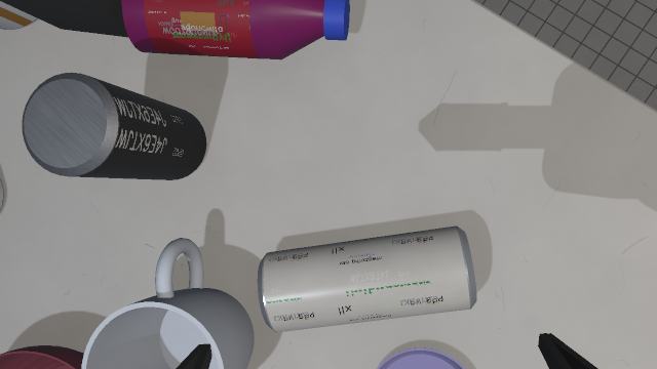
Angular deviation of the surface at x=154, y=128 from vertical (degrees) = 0
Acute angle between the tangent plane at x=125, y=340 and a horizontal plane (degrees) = 86
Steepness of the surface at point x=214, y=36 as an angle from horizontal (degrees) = 48
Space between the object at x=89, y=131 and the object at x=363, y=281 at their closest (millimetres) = 82
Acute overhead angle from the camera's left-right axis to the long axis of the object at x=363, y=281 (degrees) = 9
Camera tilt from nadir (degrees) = 8
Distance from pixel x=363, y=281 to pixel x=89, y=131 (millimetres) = 175
